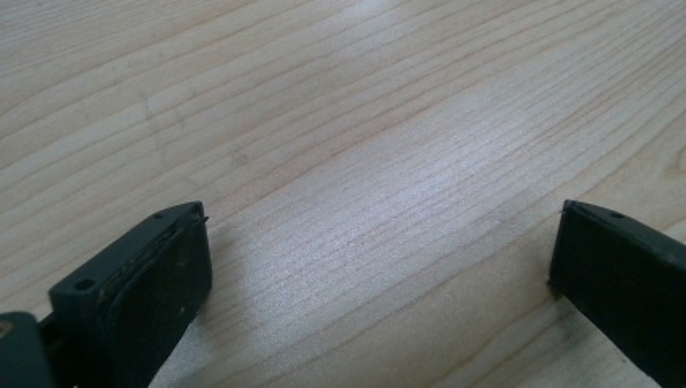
From the surface at (83, 175), how far is the surface at (245, 68)?
1: 0.6 in
2: 1.2 in
3: 2.5 in
3
Estimate how far from the lens the surface at (474, 34) is.
1: 2.4 in
2: 5.1 in
2
Camera-to-surface at (59, 139) range?
1: 4.5 in
2: 2.8 in
1
Which is at less depth: the surface at (537, 202) or the surface at (531, 41)?
1: the surface at (537, 202)
2: the surface at (531, 41)
1
